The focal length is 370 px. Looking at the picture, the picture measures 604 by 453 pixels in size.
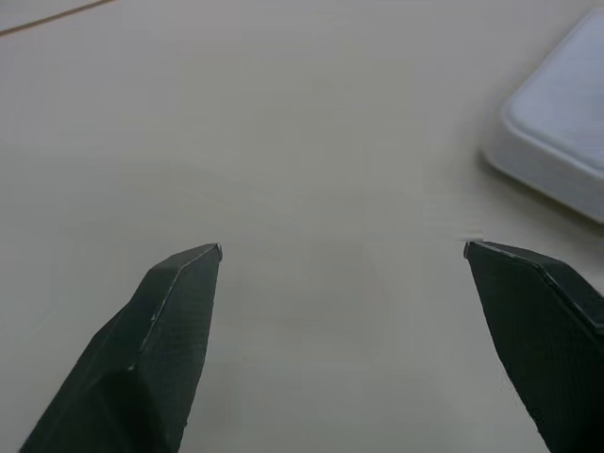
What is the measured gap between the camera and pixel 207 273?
0.090m

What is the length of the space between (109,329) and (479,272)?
0.273 feet

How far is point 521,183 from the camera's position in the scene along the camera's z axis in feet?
0.582

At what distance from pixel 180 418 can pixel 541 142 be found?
7.01 inches

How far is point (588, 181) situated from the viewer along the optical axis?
0.154 metres

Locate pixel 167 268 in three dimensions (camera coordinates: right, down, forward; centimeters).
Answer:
(-2.7, 0.8, 7.4)

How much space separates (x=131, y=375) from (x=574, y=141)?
188mm

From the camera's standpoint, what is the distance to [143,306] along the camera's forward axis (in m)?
0.064

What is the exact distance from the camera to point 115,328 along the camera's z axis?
0.197 feet

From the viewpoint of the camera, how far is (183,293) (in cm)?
7.3

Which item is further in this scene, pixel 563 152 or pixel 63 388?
pixel 563 152

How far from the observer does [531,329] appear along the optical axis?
0.233ft

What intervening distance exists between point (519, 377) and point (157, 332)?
71 millimetres

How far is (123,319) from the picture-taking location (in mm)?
62

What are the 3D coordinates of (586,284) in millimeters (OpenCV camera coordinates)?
(52, 10, 67)

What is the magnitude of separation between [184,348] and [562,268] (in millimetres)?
74

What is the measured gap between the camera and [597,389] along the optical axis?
0.057 metres

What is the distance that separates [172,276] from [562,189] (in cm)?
17.0

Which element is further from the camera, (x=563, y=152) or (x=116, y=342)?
(x=563, y=152)

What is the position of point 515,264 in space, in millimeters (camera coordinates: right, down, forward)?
(44, 8, 77)
